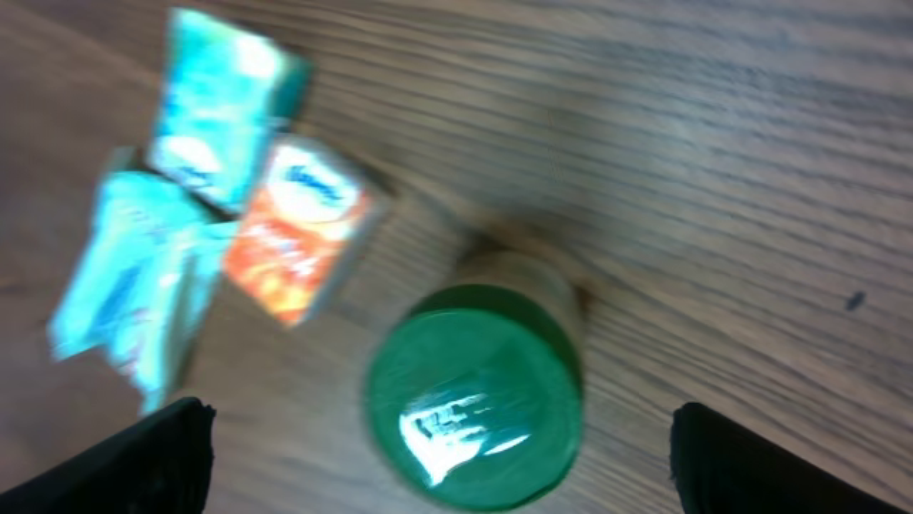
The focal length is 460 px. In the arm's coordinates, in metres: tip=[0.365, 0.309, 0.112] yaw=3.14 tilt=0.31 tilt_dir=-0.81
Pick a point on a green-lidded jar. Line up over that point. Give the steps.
Green-lidded jar: at (474, 377)
Where the gripper would land: (478, 361)
Error right in the image ~ -0.001 m
Error up in the image ~ -0.004 m
Image right, in the arm's axes = (cos(yaw), sin(yaw)) = (cos(3.14), sin(3.14)) = (-1.000, 0.002)
Image up, in the arm's axes = (-sin(yaw), cos(yaw)) = (-0.002, -1.000)
Move = error right * image right + error up * image up = -0.001 * (-1.000, 0.002) + (-0.004) * (-0.002, -1.000) = (0.001, 0.004) m
Target = tip + move = (0.365, 0.309) + (0.001, 0.004) = (0.366, 0.313) m
Length of the move = sqrt(0.001**2 + 0.004**2) = 0.004 m
Lined up already (within 0.02 m)? 0.004 < 0.02, so yes
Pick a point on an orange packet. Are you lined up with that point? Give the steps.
Orange packet: at (315, 207)
Where the gripper would land: (478, 361)
Error right in the image ~ -0.079 m
Error up in the image ~ 0.034 m
Image right, in the arm's axes = (cos(yaw), sin(yaw)) = (cos(3.14), sin(3.14)) = (-1.000, 0.002)
Image up, in the arm's axes = (-sin(yaw), cos(yaw)) = (-0.002, -1.000)
Move = error right * image right + error up * image up = -0.079 * (-1.000, 0.002) + 0.034 * (-0.002, -1.000) = (0.079, -0.034) m
Target = tip + move = (0.365, 0.309) + (0.079, -0.034) = (0.444, 0.275) m
Length of the move = sqrt(0.079**2 + (-0.034)**2) = 0.086 m
Lined up (within 0.02 m)? 0.086 >= 0.02, so no
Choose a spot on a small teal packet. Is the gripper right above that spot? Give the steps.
Small teal packet: at (236, 79)
Where the gripper would land: (478, 361)
Error right in the image ~ -0.113 m
Error up in the image ~ 0.086 m
Image right, in the arm's axes = (cos(yaw), sin(yaw)) = (cos(3.14), sin(3.14)) = (-1.000, 0.002)
Image up, in the arm's axes = (-sin(yaw), cos(yaw)) = (-0.002, -1.000)
Move = error right * image right + error up * image up = -0.113 * (-1.000, 0.002) + 0.086 * (-0.002, -1.000) = (0.113, -0.086) m
Target = tip + move = (0.365, 0.309) + (0.113, -0.086) = (0.478, 0.223) m
Length of the move = sqrt(0.113**2 + (-0.086)**2) = 0.142 m
Lined up (within 0.02 m)? 0.142 >= 0.02, so no
